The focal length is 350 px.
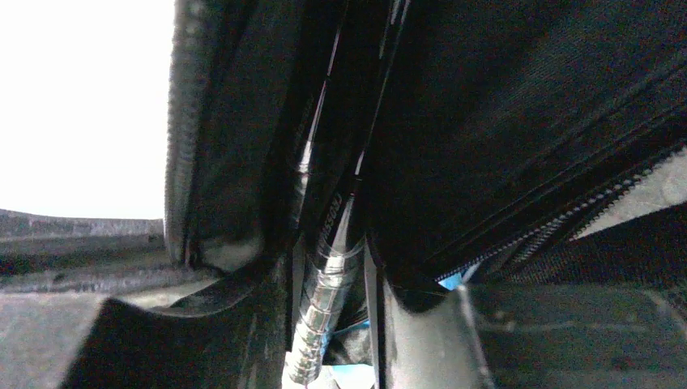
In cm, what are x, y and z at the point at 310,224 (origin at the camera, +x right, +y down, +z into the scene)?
(-1.4, 1.1, 12.2)

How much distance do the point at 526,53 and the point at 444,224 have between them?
58mm

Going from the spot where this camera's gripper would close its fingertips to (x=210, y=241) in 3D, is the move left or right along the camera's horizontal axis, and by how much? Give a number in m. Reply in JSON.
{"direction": "left", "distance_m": 0.031}

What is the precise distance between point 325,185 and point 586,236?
77 mm

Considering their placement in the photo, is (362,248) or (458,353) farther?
(362,248)

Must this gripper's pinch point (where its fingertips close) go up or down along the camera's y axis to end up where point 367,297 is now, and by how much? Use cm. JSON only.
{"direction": "down", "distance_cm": 2.7}

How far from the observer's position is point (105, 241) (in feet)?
0.273

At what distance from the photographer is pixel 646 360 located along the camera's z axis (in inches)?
1.19

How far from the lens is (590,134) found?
8.5 cm

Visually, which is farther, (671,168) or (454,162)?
(454,162)

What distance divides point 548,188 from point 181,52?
9.3cm

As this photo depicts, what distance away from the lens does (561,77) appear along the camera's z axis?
8.6cm

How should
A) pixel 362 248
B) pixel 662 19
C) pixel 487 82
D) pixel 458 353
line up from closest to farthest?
pixel 458 353
pixel 662 19
pixel 487 82
pixel 362 248

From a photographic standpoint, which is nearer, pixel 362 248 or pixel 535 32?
pixel 535 32

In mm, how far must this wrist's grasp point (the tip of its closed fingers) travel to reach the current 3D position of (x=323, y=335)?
46

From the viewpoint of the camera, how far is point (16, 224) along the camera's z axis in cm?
7.7

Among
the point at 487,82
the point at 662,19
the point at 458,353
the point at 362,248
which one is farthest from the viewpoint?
the point at 362,248

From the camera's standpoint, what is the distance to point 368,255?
5.19 inches

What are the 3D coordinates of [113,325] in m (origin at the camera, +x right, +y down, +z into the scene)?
(-0.025, 0.014, 0.037)

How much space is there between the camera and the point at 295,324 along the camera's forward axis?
155 mm

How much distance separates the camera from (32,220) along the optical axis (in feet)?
0.257

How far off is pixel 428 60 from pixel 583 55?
0.121 ft

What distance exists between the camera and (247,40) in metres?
0.063

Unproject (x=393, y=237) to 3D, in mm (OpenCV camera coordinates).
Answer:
(16, 16, 126)

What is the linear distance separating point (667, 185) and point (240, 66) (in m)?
0.095

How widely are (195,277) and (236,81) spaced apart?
5.2 cm

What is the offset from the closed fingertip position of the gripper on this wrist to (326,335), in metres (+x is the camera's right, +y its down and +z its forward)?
(-0.005, 0.046, 0.010)
